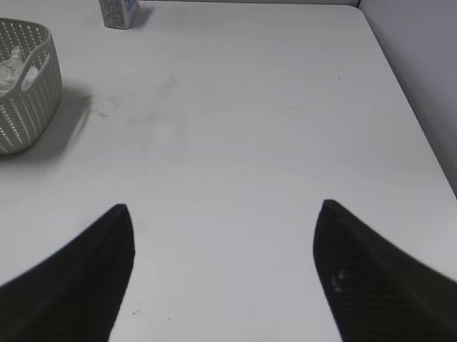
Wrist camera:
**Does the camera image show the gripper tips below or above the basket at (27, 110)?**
In the camera image, the gripper tips are below the basket at (27, 110).

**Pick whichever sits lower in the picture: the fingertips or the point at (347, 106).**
The fingertips are lower in the picture.

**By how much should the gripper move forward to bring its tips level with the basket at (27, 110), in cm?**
27.1 cm forward.

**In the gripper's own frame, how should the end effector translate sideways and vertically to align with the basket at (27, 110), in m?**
You'd move 0.208 m left and 0.036 m down.

